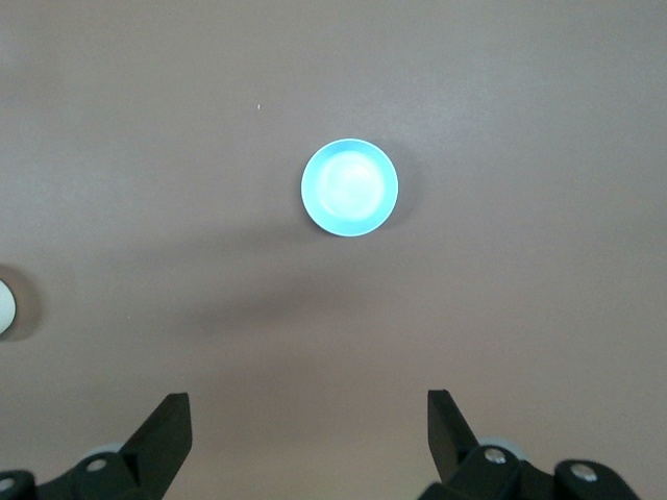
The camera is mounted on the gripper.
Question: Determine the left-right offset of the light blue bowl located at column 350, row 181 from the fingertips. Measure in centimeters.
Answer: right: 3.4

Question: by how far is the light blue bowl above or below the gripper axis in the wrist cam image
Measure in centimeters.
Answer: up: 10.9

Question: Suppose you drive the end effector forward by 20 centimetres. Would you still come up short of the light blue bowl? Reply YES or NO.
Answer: YES

